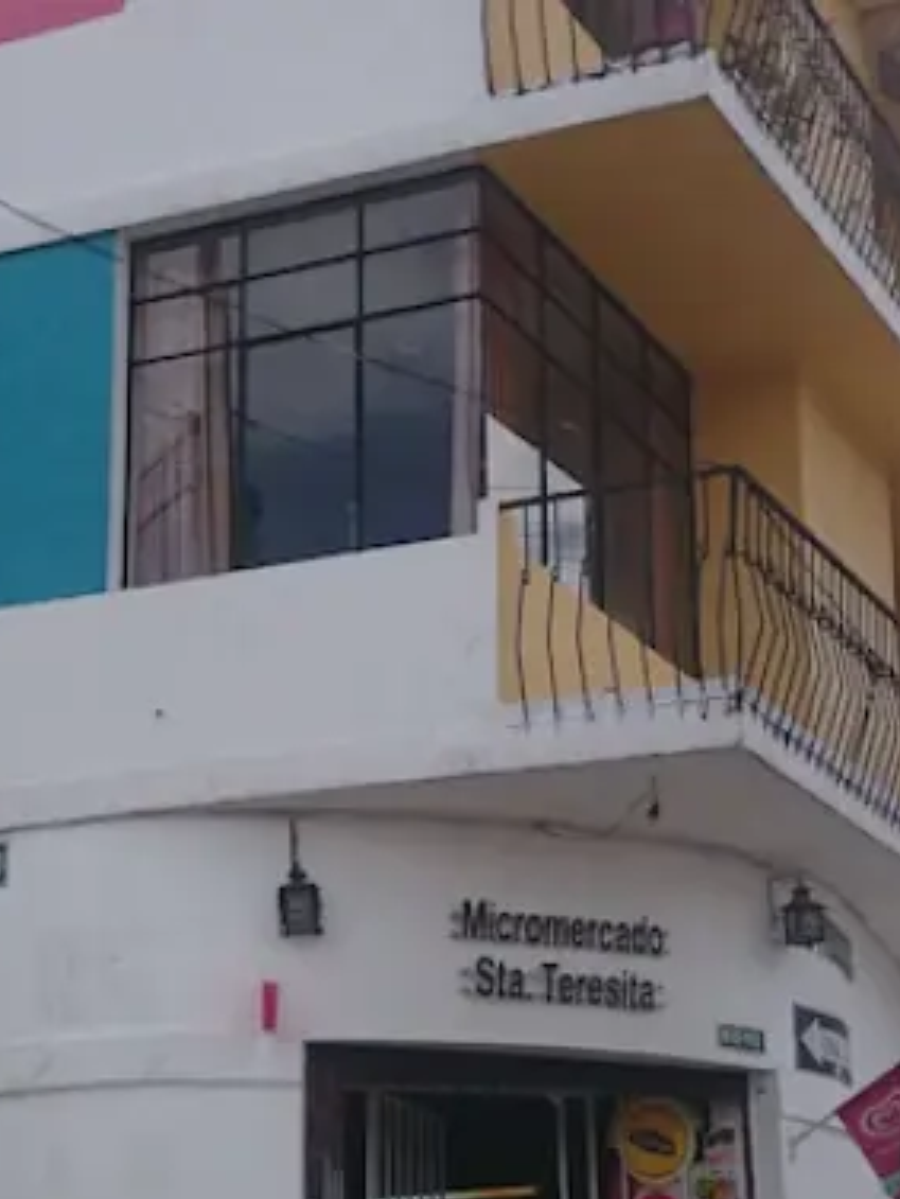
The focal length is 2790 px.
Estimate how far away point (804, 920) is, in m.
13.641
